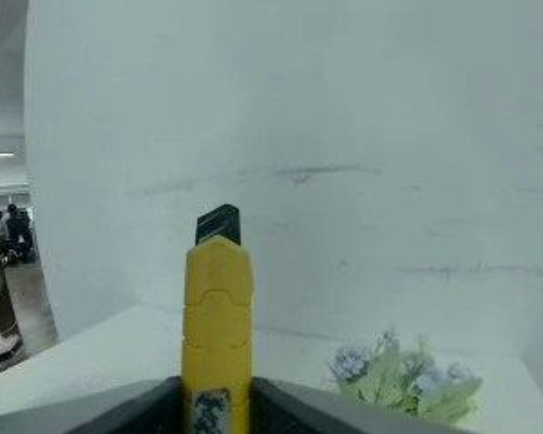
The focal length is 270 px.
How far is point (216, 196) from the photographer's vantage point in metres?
0.513

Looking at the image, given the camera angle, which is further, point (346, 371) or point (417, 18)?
point (417, 18)

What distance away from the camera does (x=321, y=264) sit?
1.502ft

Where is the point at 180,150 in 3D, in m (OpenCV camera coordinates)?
(-0.182, -0.138, 0.532)

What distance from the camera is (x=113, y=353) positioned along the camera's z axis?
40.3cm

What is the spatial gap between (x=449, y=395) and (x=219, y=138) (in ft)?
1.649

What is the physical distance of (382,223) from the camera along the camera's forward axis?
0.419 m

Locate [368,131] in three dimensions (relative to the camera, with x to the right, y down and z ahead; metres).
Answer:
(0.148, -0.130, 0.412)

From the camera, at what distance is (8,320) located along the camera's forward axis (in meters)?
1.389

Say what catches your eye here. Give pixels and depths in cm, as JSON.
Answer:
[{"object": "yellow utility knife", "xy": [218, 398], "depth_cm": 9.1}]

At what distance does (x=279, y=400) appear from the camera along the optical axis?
0.273ft

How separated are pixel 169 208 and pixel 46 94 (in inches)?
26.65

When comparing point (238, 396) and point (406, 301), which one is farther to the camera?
point (406, 301)

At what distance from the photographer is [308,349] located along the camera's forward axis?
0.431 meters

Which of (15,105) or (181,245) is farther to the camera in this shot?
(15,105)

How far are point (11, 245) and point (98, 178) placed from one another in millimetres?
5543

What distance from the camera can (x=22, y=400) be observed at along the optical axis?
24.7 centimetres

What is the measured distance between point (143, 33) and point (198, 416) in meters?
0.722
